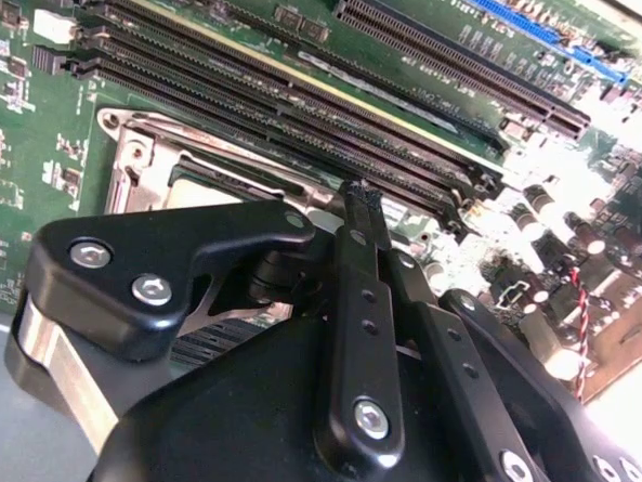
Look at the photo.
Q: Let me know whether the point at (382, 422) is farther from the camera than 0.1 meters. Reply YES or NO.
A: NO
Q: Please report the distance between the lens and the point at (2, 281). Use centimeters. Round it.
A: It's about 20 centimeters away.
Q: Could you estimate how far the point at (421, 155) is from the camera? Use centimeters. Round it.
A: The depth is 15 centimeters.
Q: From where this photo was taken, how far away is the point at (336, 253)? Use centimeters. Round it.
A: It's about 11 centimeters away.
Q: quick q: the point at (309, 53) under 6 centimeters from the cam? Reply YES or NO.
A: NO
